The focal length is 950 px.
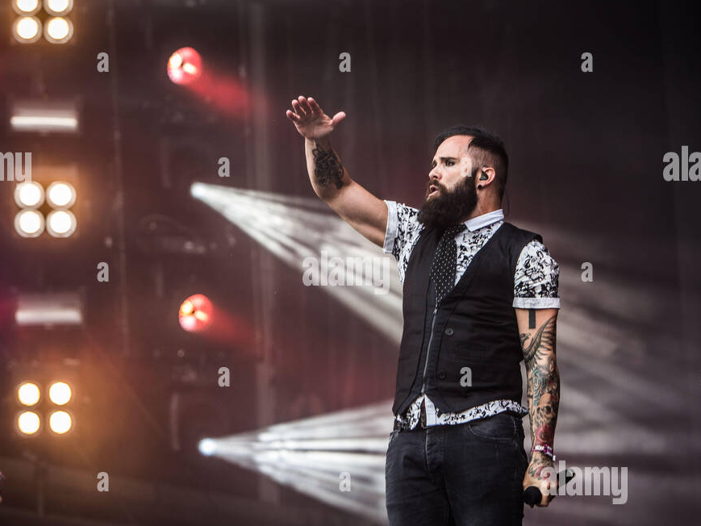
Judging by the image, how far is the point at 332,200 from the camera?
10.5 ft

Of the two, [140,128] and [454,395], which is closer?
[454,395]

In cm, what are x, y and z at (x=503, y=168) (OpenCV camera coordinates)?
(50, -31, 313)

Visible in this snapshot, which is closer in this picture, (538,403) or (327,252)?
(538,403)

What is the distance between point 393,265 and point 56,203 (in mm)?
1764

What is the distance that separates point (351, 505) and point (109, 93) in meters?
2.53

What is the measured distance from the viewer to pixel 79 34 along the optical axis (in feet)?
16.3

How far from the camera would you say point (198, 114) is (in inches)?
202

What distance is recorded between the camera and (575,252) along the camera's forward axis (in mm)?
5352

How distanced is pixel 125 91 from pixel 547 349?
3.10 m

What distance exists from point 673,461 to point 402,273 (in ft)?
9.13

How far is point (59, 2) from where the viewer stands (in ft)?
16.0

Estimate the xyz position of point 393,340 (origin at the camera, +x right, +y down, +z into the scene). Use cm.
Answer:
(24, 44, 538)

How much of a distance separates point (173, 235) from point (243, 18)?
1.21m

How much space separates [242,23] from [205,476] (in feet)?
7.93

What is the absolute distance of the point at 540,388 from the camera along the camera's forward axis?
110 inches

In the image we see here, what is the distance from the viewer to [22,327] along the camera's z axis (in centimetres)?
479

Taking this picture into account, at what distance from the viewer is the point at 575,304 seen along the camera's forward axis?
5356mm

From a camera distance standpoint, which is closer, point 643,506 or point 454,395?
point 454,395

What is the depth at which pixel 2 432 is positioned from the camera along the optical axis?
4.74 meters

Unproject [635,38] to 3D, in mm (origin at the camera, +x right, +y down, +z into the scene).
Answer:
(1559, -1227, 5302)
